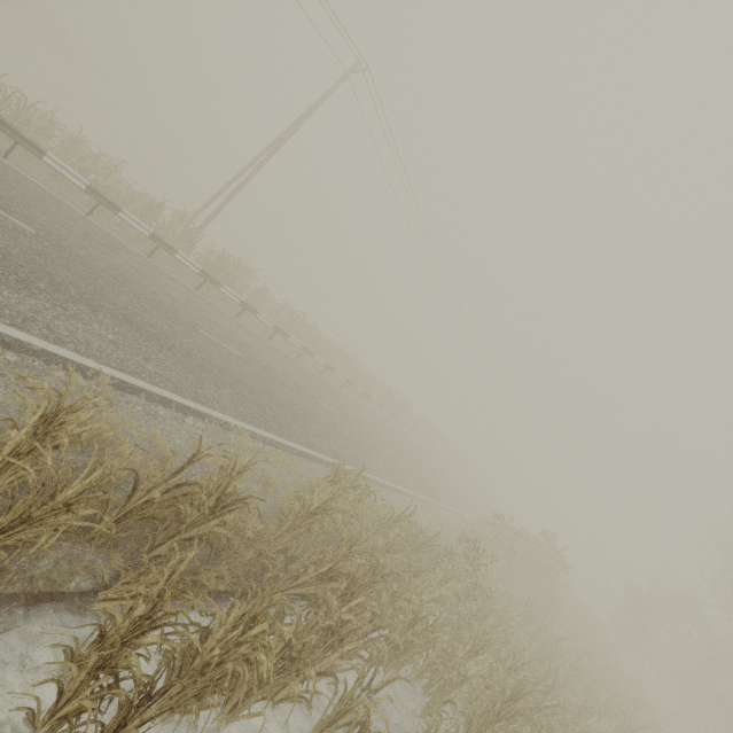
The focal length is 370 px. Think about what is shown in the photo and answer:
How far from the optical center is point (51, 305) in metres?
6.43

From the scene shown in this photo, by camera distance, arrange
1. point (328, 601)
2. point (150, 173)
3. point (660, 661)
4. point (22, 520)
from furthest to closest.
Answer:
point (150, 173) → point (660, 661) → point (328, 601) → point (22, 520)

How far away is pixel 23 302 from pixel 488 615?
11727 millimetres

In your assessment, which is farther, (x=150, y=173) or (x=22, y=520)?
(x=150, y=173)

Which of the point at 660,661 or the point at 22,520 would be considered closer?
the point at 22,520

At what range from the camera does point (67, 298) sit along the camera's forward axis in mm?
6909

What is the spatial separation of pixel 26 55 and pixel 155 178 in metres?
9.94

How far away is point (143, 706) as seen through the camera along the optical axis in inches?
117

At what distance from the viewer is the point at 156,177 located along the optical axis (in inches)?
1224

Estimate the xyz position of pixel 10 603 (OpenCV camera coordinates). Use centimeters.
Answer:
(-340, 227, 350)

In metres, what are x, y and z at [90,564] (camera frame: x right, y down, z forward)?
(-3.13, 2.24, 4.15)

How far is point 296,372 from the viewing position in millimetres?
16127

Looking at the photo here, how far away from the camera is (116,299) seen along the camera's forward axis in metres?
8.27

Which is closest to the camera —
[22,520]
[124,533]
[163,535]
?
[22,520]

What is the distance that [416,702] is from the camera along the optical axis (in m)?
7.11

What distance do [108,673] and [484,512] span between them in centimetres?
3187

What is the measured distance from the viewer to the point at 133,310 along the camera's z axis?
855 centimetres

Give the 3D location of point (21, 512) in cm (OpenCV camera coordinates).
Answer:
(-297, 125, 315)

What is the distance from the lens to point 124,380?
6.64 meters

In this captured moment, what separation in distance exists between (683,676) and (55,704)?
34.3 meters
